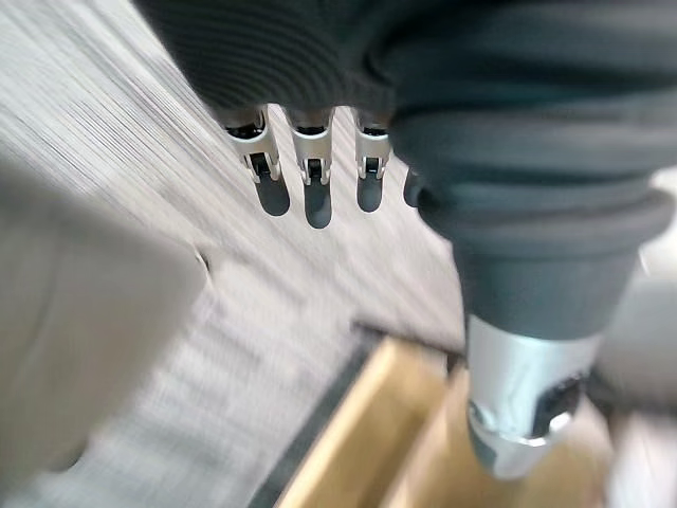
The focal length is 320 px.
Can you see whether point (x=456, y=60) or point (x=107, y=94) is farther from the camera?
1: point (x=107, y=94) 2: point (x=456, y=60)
1: point (x=107, y=94)
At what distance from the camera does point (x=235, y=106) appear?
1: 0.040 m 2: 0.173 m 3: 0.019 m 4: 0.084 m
4: 0.084 m
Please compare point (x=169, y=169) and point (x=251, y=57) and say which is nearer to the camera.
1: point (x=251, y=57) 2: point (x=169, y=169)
1: point (x=251, y=57)
